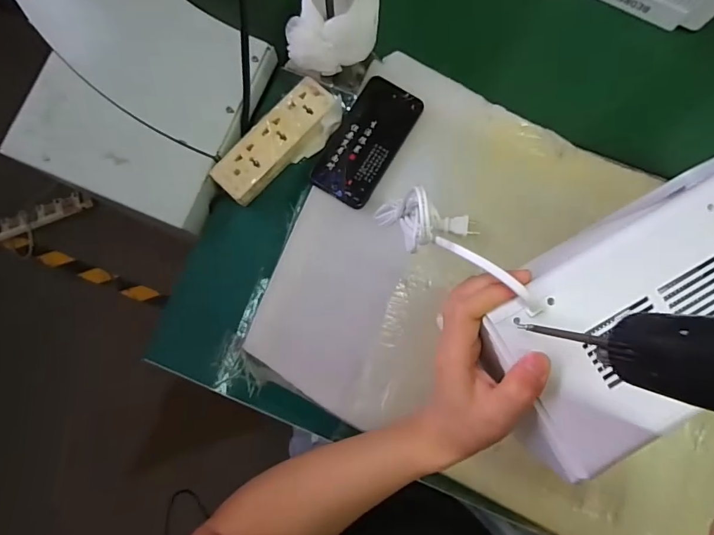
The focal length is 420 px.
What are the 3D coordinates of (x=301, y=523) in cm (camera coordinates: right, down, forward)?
(-4.7, 21.3, 34.7)

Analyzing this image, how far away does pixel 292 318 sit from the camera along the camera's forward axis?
48.0cm

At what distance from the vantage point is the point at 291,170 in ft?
1.715

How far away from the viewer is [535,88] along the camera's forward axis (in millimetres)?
726

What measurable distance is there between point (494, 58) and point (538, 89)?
0.095 m

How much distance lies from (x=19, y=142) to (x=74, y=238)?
0.959 meters

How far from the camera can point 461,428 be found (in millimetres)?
308

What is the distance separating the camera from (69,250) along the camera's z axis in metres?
1.291

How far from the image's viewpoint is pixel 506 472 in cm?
45.6

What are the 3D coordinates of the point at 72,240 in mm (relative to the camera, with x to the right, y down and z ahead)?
(-895, -84, 1296)

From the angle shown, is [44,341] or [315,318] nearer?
[315,318]

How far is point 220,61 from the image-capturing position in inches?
25.16

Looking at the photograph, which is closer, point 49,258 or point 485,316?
point 485,316

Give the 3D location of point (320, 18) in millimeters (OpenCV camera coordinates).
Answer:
(-37, -247, 414)

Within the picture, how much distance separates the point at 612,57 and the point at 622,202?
0.316m

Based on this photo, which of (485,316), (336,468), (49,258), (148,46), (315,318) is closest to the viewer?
(485,316)

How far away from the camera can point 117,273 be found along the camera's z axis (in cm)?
129.3

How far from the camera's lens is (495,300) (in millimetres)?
298

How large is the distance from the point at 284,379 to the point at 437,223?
25.2cm

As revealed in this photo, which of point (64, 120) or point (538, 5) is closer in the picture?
point (64, 120)

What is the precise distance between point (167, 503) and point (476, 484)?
504 millimetres

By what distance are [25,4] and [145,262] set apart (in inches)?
36.13

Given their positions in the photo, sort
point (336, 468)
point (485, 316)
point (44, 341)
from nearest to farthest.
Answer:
point (485, 316) → point (336, 468) → point (44, 341)
